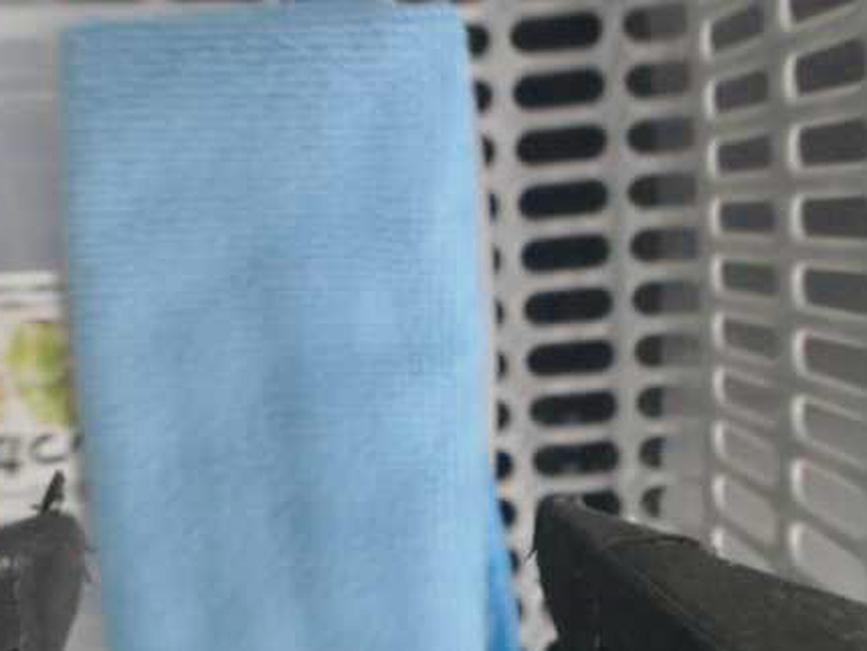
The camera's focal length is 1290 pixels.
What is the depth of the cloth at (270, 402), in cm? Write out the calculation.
Actual size ~ 7.4 cm
Opposite edges: (81, 418), (489, 384)
Size in pixels = sqrt((489 - 81)**2 + (418 - 384)**2) = 409 px
Depth = focal length * actual size / size in pixels = 1290 * 7.4 / 409 = 23.3 cm
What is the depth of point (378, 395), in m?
0.228
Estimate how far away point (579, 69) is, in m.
0.296
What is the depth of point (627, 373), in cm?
30.9
